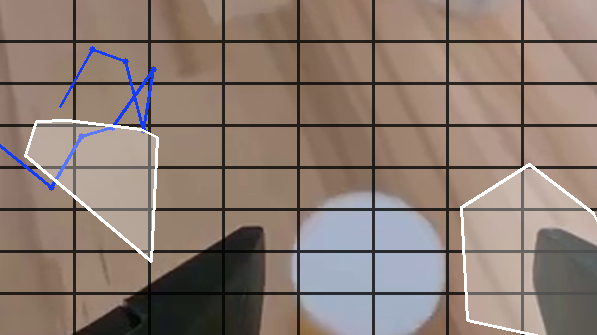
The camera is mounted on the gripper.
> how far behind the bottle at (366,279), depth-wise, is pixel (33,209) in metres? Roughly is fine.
0.08
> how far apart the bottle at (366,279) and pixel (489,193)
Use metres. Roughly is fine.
0.11
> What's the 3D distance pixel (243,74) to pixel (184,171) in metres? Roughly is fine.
0.05
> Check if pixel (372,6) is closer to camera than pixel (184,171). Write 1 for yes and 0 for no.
0
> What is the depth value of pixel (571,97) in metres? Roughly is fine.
0.29
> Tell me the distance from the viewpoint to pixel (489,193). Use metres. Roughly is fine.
0.26
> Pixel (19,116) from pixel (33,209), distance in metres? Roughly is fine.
0.05
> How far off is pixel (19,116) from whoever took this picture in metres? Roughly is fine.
0.27
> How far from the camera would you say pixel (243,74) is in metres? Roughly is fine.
0.29
